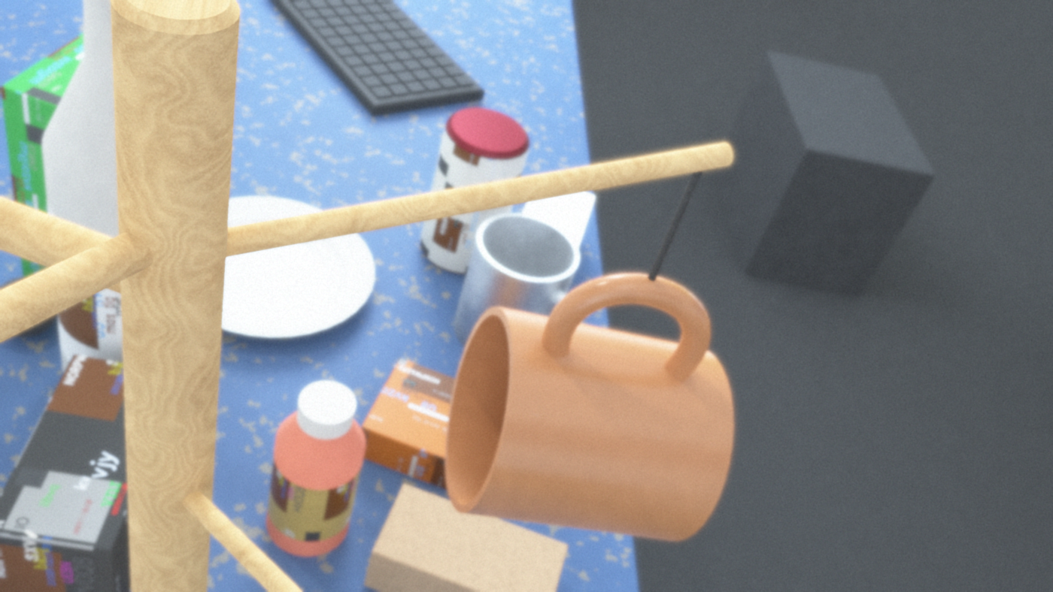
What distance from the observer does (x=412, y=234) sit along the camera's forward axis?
2.714 ft

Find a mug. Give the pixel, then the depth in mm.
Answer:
(591,417), 326 mm

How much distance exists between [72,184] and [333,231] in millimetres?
319

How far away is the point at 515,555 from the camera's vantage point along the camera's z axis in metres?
0.574

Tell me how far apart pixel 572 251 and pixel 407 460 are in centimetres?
19.9

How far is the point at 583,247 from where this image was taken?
87.1cm

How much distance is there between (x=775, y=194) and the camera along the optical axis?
2172 mm

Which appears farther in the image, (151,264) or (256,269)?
(256,269)

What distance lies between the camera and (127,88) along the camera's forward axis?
0.191m

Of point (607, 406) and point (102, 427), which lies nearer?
point (607, 406)

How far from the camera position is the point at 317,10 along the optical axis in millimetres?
1039

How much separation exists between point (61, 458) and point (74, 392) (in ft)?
0.148

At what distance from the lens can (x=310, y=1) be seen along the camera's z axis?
3.439ft

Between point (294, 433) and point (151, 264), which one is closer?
point (151, 264)

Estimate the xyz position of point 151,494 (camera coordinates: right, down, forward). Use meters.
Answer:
(-0.103, 0.055, 0.272)

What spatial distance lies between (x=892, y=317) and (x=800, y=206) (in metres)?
0.383

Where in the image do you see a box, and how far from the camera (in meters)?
[459, 551], 0.567 meters

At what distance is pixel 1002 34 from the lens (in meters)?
3.926

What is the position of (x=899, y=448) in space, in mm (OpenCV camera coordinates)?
(745, 305, 1966)
